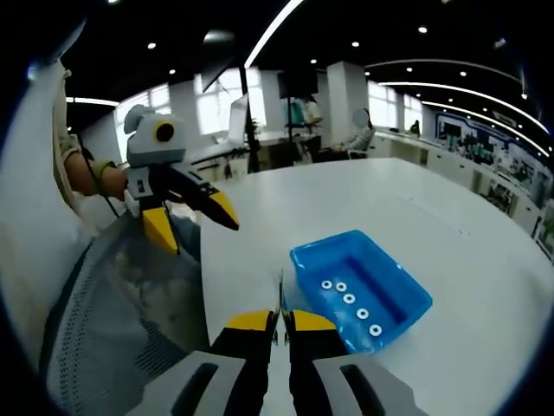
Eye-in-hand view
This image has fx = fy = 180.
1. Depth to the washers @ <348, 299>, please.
22.1 cm
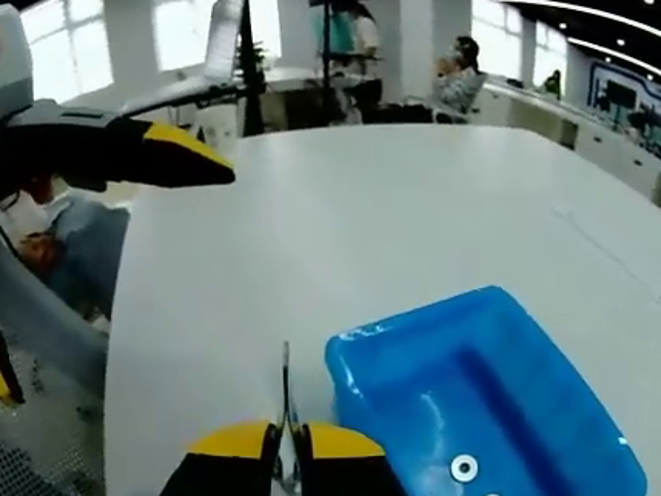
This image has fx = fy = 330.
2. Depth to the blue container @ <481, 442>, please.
14.9 cm
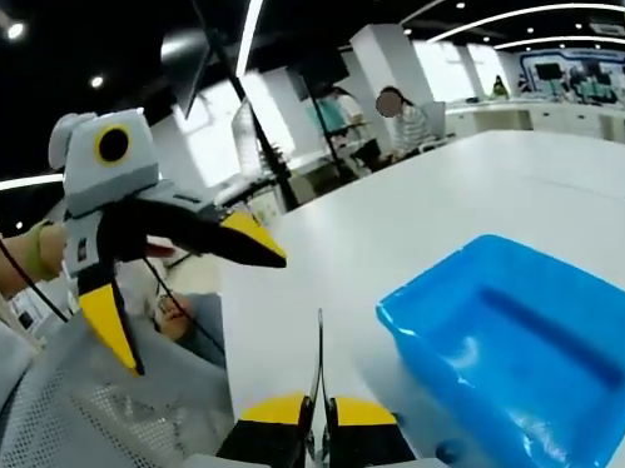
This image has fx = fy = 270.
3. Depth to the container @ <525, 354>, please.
12.3 cm
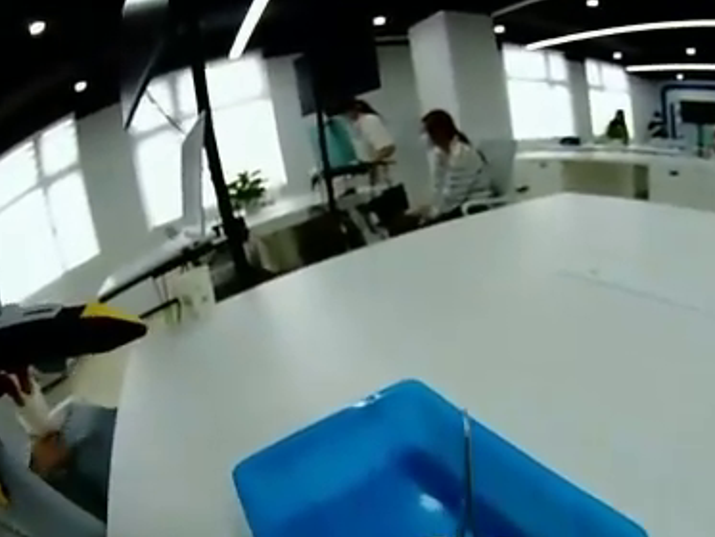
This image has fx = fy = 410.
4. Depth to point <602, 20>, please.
349.4 cm
